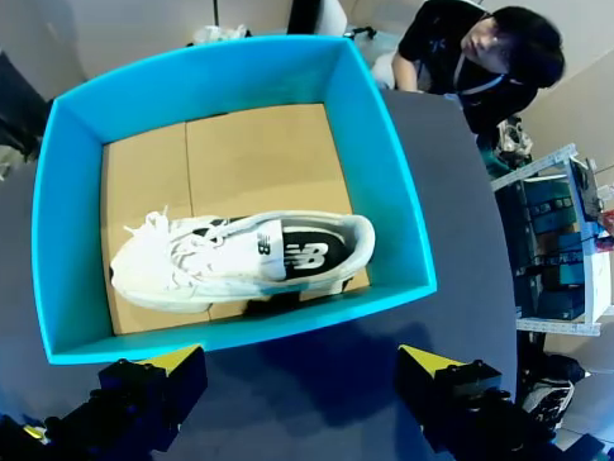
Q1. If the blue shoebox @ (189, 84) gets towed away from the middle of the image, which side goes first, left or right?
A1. Left

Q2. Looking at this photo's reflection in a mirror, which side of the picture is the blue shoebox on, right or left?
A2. Right

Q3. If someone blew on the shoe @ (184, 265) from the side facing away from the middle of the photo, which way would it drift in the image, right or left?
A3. Right

